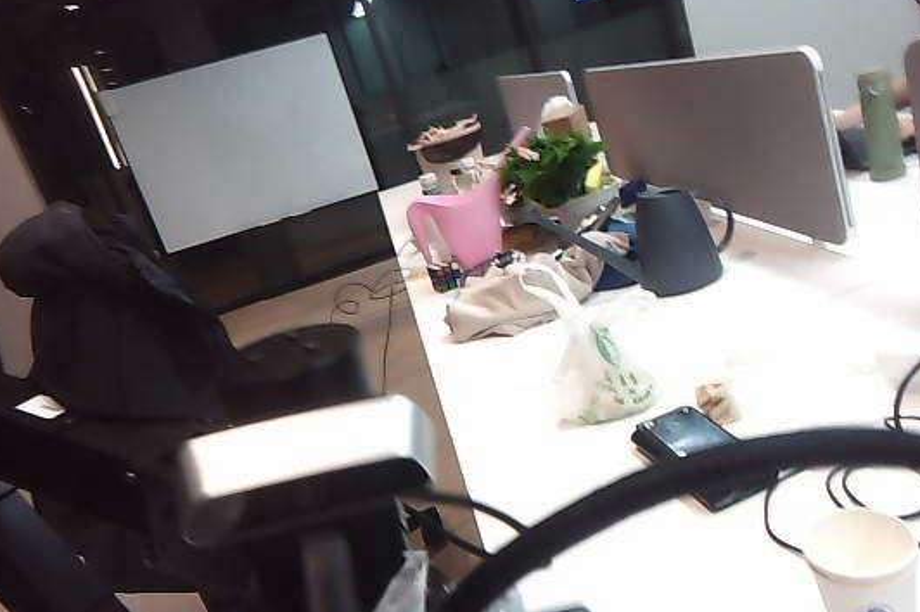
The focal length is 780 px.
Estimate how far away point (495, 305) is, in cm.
144.0
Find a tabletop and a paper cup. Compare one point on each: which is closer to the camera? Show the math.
Tabletop: at (720, 590), depth: about 67.0 cm
Paper cup: at (867, 583), depth: about 51.5 cm
Depths: 51.5 < 67.0
Closer: paper cup
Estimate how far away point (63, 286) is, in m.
1.444
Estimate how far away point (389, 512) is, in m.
0.274
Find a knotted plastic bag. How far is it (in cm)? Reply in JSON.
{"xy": [595, 365], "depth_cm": 100.7}
